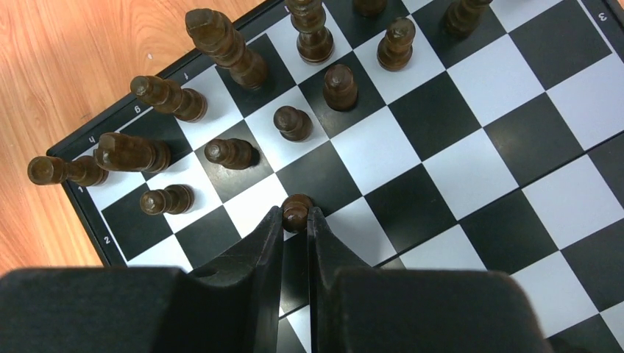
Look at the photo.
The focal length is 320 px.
Query: The board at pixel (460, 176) — how far ahead of the fingertips along the approach axis?
Result: 1.3 cm.
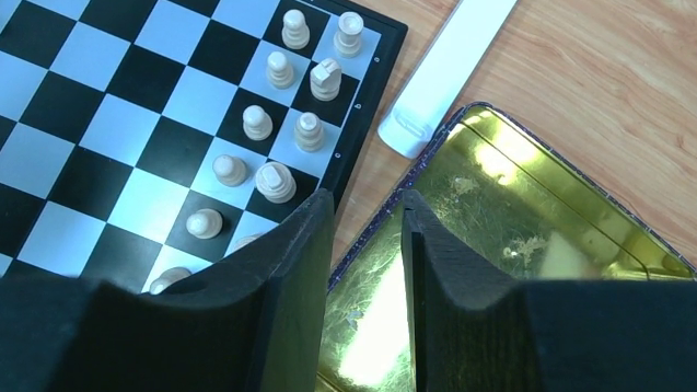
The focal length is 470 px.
Query: The board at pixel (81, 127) — how far ahead of the fingertips along the approach axis?
Result: 8.6 cm.
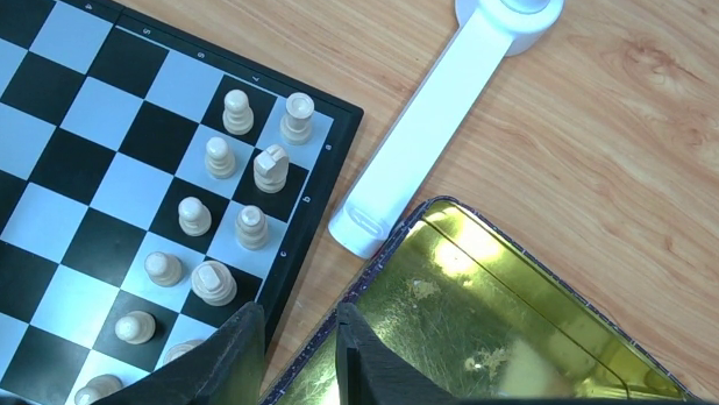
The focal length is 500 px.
Query: The gold tray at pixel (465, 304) — how far ahead of the fingertips along the approach axis?
Result: 7.8 cm.
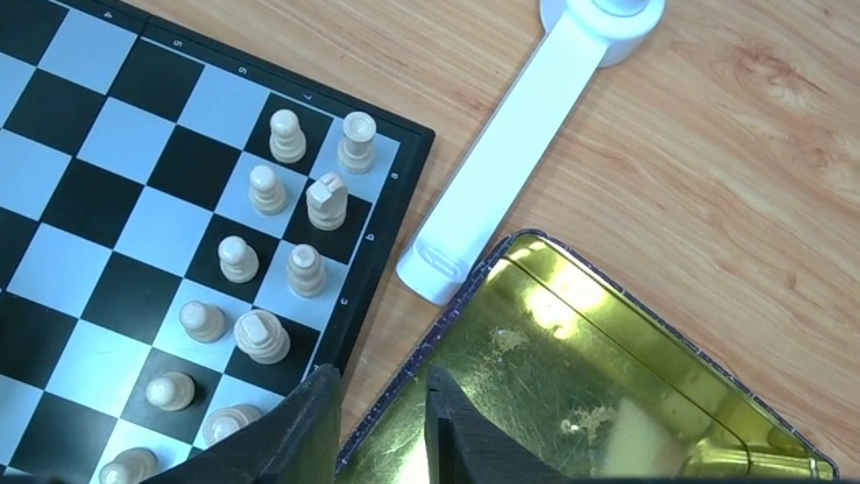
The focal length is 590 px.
Query: The board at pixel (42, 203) — how far ahead of the fingertips along the approach axis?
Result: 11.0 cm.
